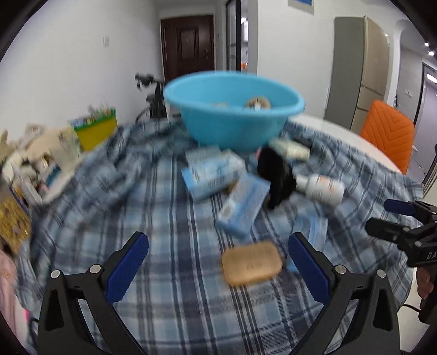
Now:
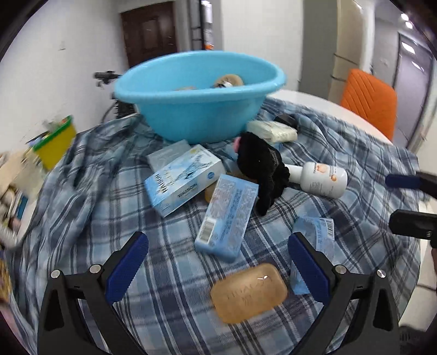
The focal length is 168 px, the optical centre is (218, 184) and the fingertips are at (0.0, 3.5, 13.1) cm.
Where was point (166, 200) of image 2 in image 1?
[198, 186]
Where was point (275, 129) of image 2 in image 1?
[291, 148]
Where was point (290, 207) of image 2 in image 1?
[294, 206]
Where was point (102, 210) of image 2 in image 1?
[141, 187]
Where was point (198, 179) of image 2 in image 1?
[225, 175]
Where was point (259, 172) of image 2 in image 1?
[272, 176]
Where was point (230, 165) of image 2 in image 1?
[251, 169]
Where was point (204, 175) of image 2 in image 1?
[231, 173]
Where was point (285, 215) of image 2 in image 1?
[289, 212]
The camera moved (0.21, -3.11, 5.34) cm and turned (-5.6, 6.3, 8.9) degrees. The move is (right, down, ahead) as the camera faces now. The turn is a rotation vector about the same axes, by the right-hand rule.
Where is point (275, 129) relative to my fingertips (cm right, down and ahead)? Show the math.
Match in image 1: (291, 148)
Lens distortion: too large to triangulate
Depth by eye: about 23.0 cm
Right of the camera: about 8.5 cm
Down from the camera: about -8.1 cm
Offset = (right, down, depth) - fingertips = (8.5, -8.1, 23.0) - (0.0, 3.5, 13.1) = (8.5, -11.6, 9.9) cm
Between the fingers? no
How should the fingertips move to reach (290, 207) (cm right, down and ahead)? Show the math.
Match in image 1: (294, 206)
Lens distortion: small
Without the rotation = (294, 206) rotated by (5.6, -6.3, -8.9) degrees = (274, 179)
Shift in y = 179 - 207 = -28 px
Pixels from centre = 179 - 184 = -5 px
Depth = (focal length * move down - pixels from centre * move ahead) / shift = (168 * (-3.11) - (-5) * 5.34) / (-28) = (-522.48 - (-26.7)) / (-28) = -495.78 / (-28) = 17.7 cm
Right of the camera: about 8.1 cm
Down from the camera: about 2.6 cm
Offset = (right, down, depth) - fingertips = (8.1, 2.6, 17.7) - (0.0, 3.5, 13.1) = (8.1, -0.9, 4.6) cm
Between the fingers? no
